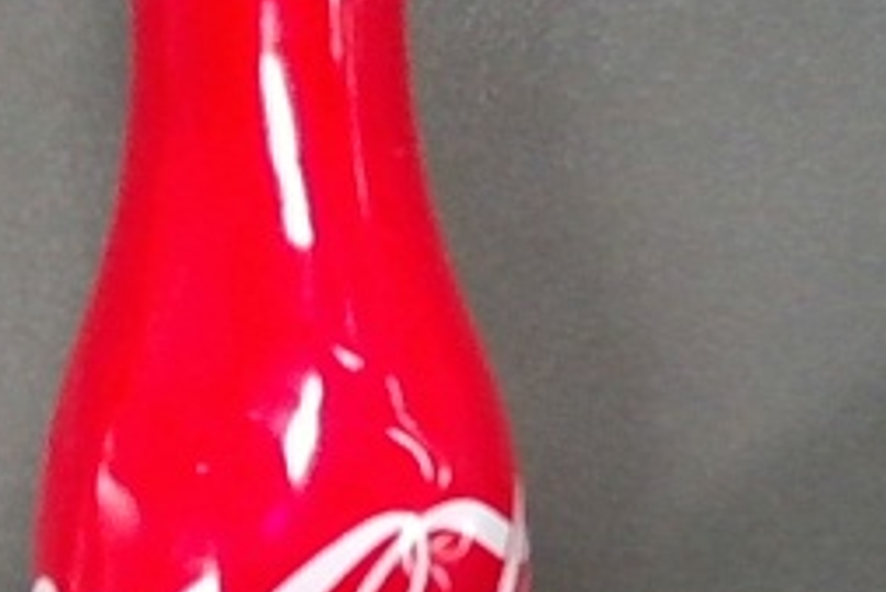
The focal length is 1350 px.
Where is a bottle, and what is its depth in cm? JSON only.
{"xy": [285, 555], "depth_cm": 11.7}
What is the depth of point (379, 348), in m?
0.122
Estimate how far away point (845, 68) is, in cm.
16.2
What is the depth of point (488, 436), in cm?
13.0
